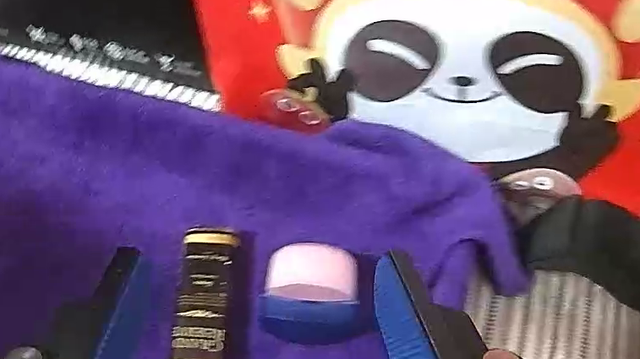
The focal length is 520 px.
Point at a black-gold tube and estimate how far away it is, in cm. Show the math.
Pixel: (204, 331)
Edges: (172, 318), (247, 328)
Size in the image = sqrt((247 - 172)**2 + (328 - 318)**2) = 76 px
Actual size ~ 2.9 cm
Distance from the camera = focal length * actual size / size in the image = 520 * 2.9 / 76 = 19.8 cm
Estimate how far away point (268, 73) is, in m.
0.22
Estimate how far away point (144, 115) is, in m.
0.23
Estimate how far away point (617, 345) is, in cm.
17.3
